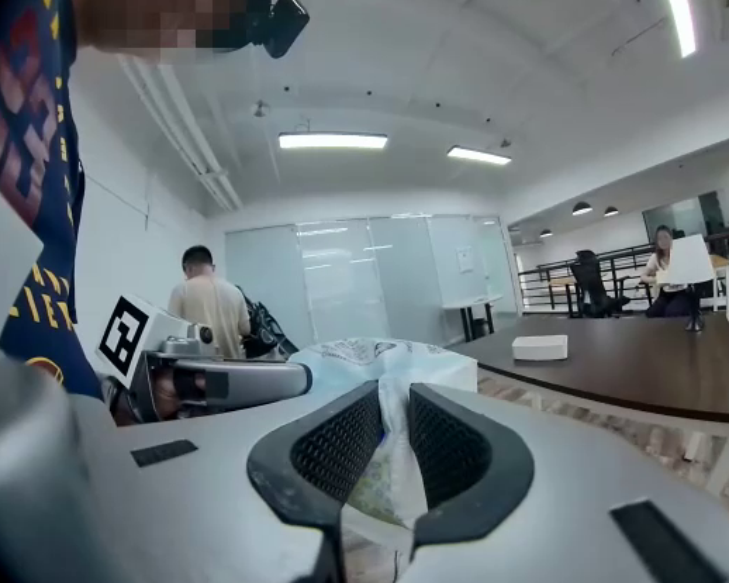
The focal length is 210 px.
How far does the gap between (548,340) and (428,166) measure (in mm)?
3988

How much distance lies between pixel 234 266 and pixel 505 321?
16.432ft

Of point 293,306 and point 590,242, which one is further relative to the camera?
point 590,242

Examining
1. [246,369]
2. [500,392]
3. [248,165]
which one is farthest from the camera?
[248,165]

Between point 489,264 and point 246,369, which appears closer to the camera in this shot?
point 246,369

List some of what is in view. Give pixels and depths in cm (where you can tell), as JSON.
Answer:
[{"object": "packet", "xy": [390, 380]}, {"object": "counter", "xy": [648, 369]}, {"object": "container", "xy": [542, 347], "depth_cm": 64.0}]

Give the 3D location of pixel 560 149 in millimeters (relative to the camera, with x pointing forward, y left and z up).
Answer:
(2459, -3566, 2629)

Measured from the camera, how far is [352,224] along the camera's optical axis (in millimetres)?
3275

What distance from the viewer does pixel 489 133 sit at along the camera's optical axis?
278.0cm

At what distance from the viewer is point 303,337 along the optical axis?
303.3cm

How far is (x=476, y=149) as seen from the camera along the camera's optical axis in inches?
93.91

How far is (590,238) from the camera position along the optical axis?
4.104m

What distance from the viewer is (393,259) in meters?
3.399

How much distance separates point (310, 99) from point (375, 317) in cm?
320.8

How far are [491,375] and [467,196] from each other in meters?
4.184

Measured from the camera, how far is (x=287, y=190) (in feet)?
10.015

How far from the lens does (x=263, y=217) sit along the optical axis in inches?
117.03

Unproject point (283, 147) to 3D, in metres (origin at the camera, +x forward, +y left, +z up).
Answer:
(1.968, 0.908, 1.519)
